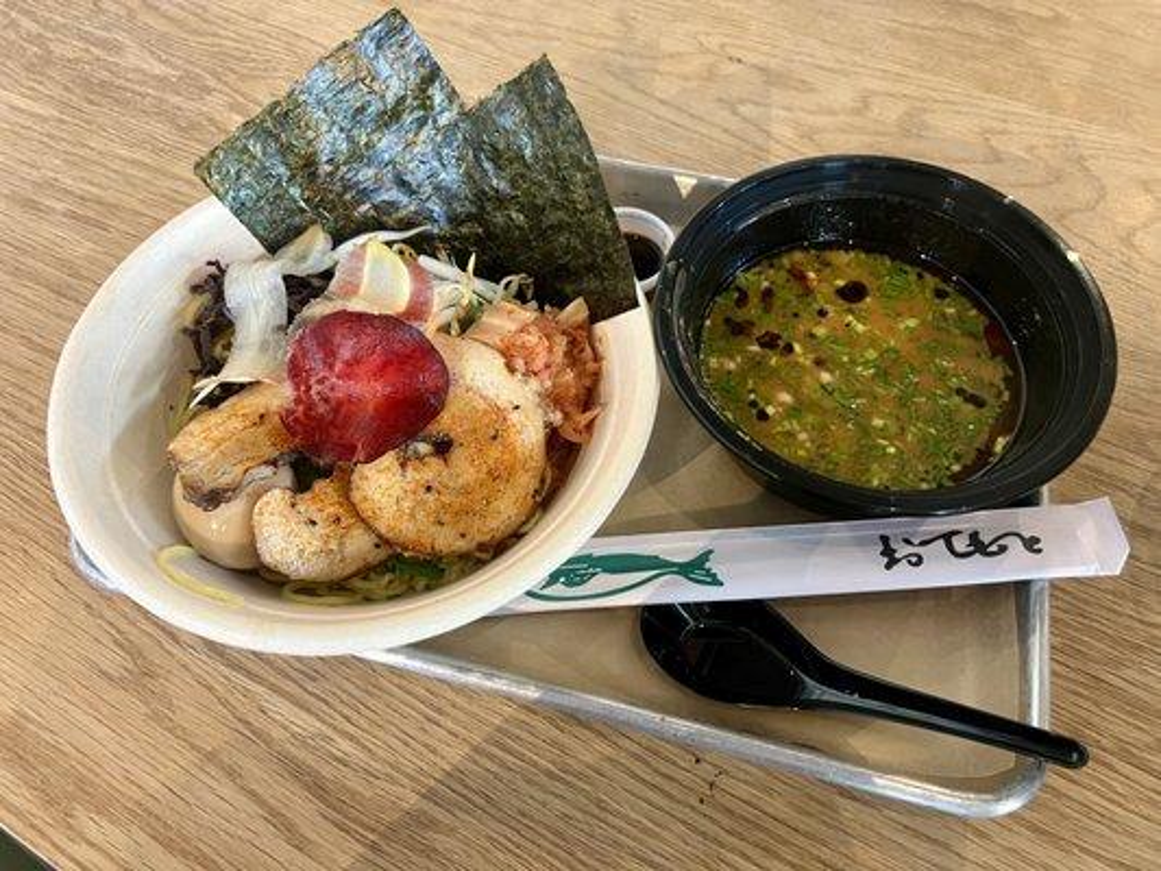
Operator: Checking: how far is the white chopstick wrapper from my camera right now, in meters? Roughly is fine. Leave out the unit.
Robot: 0.43
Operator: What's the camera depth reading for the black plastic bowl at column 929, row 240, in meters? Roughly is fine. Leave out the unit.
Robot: 0.49
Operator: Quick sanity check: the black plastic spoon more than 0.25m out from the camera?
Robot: yep
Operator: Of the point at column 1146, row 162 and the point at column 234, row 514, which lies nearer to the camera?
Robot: point at column 234, row 514
